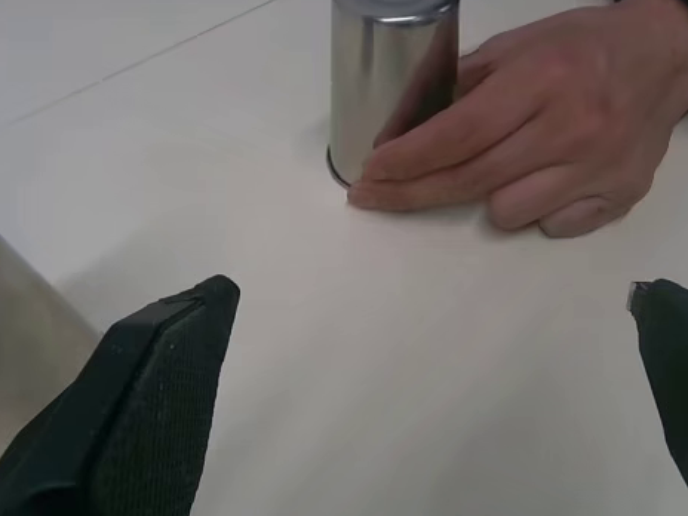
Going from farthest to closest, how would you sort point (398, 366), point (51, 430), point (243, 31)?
1. point (243, 31)
2. point (398, 366)
3. point (51, 430)

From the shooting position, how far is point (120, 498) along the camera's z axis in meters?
0.06

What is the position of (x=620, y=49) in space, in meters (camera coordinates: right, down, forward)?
(0.110, -0.084, 0.224)

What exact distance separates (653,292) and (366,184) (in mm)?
164

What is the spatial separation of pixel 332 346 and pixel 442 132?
0.296 feet

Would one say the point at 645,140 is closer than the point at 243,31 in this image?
Yes

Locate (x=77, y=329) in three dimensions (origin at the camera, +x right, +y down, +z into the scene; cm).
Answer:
(-7.6, 2.0, 17.1)

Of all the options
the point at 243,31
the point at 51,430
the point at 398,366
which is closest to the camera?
the point at 51,430

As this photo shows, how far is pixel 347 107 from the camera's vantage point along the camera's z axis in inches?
9.28

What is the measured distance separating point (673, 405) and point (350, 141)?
183mm

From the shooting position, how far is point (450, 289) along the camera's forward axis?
22.6 centimetres

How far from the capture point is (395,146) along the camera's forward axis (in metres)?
0.23

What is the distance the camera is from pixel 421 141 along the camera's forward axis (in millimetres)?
224

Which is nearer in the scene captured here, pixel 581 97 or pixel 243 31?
pixel 581 97

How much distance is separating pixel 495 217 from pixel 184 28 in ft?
0.71

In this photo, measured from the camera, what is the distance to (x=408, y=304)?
22.2cm

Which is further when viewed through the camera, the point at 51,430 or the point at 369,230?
the point at 369,230

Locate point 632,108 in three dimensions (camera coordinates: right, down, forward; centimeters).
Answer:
(11.4, -5.9, 22.2)

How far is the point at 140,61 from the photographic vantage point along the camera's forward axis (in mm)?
320

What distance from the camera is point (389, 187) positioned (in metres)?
0.24

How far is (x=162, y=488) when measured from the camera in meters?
0.07

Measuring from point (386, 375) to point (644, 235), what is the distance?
0.422 feet

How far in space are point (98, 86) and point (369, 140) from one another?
161 millimetres
